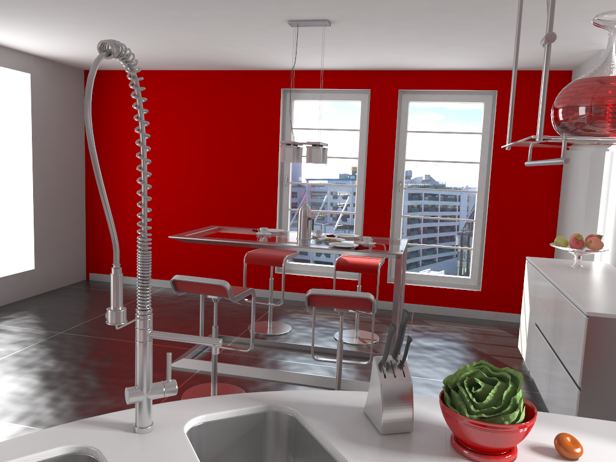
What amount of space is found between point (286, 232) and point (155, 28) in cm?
195

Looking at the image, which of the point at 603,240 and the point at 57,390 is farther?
the point at 603,240

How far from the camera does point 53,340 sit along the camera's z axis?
14.8ft

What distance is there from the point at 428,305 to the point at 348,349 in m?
1.73

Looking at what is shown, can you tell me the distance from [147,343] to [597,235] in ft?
12.3

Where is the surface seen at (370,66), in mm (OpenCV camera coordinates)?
(650, -1700, 5512)

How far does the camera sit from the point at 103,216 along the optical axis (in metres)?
6.65

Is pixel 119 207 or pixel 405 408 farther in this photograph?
pixel 119 207

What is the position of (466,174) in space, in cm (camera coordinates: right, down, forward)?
(170, -61, 573)

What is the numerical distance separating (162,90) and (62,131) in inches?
49.1

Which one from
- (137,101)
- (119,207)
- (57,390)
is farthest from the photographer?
(119,207)

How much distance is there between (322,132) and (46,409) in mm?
3952

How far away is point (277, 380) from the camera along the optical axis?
3.85 metres

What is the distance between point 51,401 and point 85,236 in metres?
3.67

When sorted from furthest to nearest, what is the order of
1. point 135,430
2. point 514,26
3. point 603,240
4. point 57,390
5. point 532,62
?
point 532,62 > point 603,240 > point 514,26 > point 57,390 > point 135,430

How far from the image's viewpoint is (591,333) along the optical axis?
8.90 ft

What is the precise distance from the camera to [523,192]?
217 inches

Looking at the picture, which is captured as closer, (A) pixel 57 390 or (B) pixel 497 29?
(A) pixel 57 390

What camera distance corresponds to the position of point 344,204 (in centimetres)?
607

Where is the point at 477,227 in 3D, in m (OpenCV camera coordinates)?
(1.83, -0.04, 5.75)

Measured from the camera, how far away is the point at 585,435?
1.41 meters

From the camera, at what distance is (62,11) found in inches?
153

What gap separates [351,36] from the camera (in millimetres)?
4281
